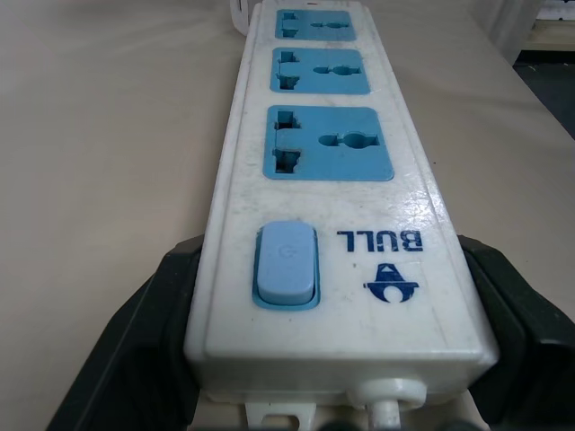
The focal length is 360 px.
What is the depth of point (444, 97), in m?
0.167
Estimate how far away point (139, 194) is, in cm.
12.4
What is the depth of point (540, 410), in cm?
6.1
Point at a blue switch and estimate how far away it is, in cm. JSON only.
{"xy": [286, 277], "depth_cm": 6.6}
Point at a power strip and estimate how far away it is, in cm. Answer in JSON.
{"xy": [336, 295], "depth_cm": 6.7}
